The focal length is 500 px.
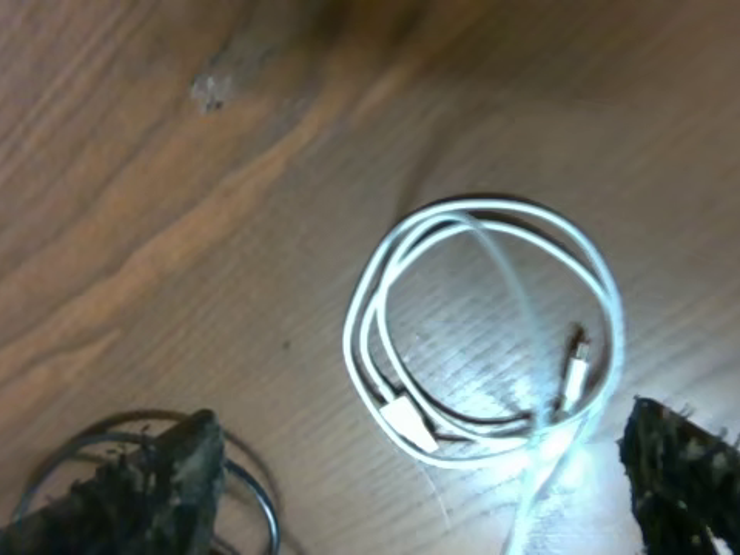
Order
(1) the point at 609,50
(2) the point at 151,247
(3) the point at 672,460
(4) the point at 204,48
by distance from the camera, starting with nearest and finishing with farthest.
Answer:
1. (3) the point at 672,460
2. (1) the point at 609,50
3. (4) the point at 204,48
4. (2) the point at 151,247

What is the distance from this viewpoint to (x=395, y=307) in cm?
20.3

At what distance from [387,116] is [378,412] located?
0.402ft

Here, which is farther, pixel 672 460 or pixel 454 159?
pixel 454 159

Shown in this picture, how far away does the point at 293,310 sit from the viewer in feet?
0.697

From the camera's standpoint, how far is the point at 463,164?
0.601 ft

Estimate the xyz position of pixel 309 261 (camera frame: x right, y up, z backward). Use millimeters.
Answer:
(-24, 7, -205)

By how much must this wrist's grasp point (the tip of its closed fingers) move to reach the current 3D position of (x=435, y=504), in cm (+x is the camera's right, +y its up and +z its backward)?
(2.2, -6.9, -13.1)

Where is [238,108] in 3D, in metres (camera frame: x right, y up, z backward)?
(-0.049, 0.064, -0.194)

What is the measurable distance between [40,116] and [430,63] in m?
0.158

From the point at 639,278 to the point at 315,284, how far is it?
127 millimetres

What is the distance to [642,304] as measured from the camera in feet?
0.603

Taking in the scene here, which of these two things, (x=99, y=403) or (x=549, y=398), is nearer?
(x=549, y=398)

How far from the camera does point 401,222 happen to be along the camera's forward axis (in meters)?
0.194

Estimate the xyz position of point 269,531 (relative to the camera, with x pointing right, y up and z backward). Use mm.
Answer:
(-48, -123, -248)

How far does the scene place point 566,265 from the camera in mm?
186

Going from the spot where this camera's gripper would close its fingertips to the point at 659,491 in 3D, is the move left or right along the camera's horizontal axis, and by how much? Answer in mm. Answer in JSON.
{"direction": "right", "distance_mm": 38}

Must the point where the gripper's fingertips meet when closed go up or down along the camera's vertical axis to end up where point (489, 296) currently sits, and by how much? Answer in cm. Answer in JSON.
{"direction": "up", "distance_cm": 2.7}

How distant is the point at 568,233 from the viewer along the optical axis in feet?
0.598

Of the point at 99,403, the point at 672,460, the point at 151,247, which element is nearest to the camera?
the point at 672,460

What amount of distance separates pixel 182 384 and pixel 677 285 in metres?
0.212

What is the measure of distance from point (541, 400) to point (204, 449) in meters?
0.154

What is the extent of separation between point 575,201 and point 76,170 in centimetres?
20.0

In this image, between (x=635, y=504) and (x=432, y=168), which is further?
(x=432, y=168)

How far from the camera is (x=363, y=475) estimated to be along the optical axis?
0.750 ft

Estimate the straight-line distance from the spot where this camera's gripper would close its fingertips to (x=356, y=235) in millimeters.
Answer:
116

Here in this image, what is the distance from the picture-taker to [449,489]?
22.2 cm
